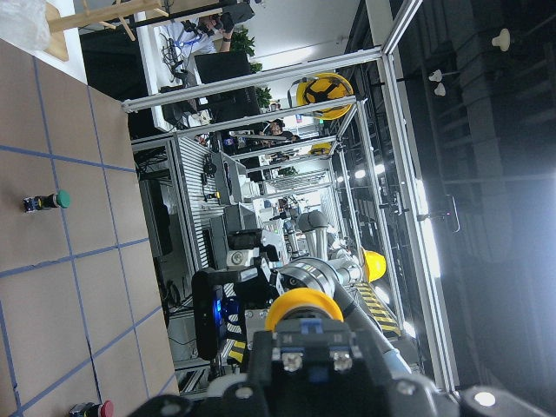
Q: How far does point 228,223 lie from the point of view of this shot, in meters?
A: That's 2.304 meters.
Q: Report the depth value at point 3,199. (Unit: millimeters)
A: About 765 millimeters from the camera.
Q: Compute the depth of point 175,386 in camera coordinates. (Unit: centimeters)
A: Its depth is about 141.1 centimeters.
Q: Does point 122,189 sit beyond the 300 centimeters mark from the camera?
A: no
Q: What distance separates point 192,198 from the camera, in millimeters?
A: I'd say 2169 millimeters.
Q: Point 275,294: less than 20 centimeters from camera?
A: no
